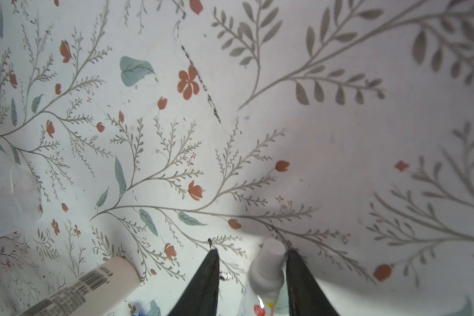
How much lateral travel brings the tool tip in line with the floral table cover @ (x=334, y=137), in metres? That's 0.035 metres right.
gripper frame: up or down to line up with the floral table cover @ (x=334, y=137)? It's up.
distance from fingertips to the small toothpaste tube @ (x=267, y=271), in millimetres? Something like 9 millimetres.
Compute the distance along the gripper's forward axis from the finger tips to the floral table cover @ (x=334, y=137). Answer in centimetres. About 1.4 centimetres.
